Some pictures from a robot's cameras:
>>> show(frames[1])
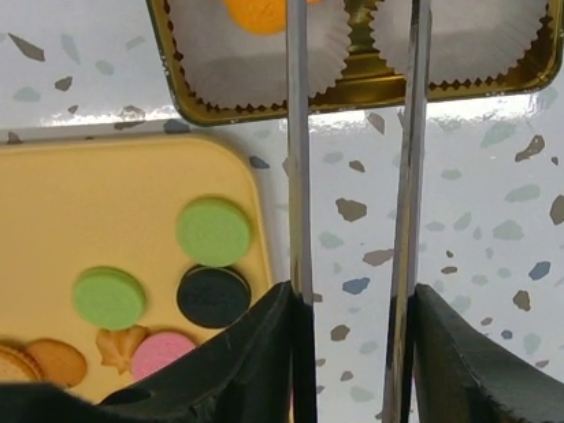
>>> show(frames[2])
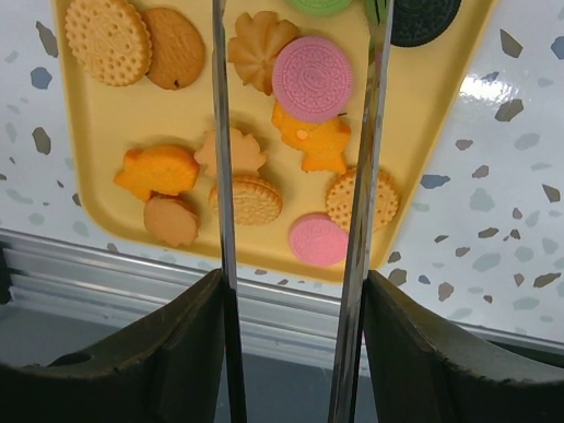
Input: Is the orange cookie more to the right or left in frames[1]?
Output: left
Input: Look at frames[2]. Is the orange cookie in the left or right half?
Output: left
